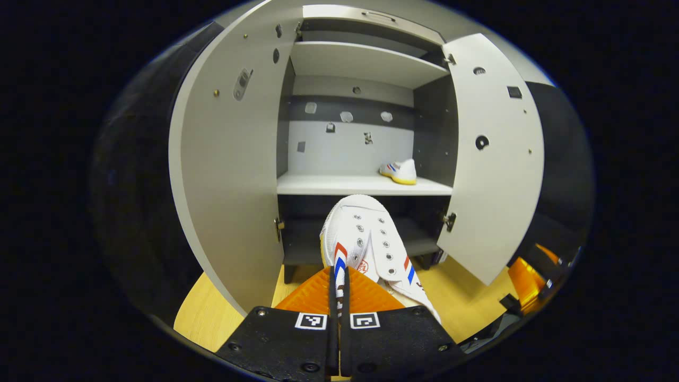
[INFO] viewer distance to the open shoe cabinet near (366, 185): 38.2 centimeters
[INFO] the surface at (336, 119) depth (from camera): 53.8 centimeters
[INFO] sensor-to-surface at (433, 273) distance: 45.0 centimeters
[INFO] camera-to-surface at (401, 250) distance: 16.6 centimeters
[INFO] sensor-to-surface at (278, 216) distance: 34.7 centimeters
